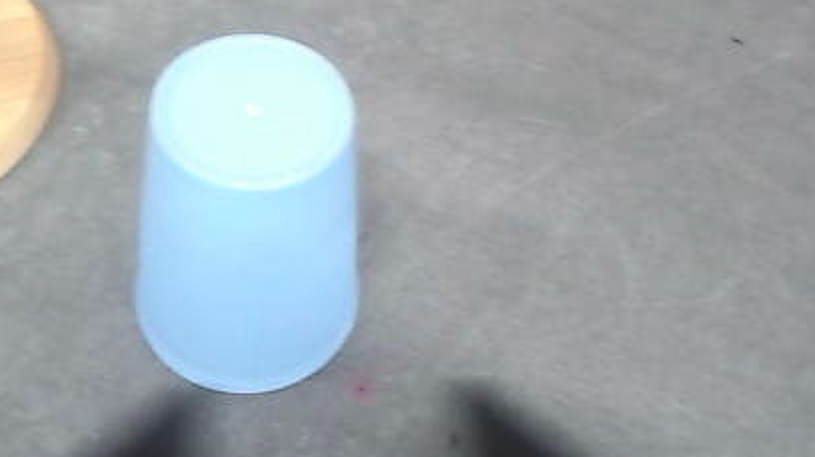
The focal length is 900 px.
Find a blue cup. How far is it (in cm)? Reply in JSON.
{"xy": [246, 290], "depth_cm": 27.1}
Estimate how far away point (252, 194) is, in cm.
24.2
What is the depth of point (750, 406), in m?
0.333
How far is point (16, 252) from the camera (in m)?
0.342
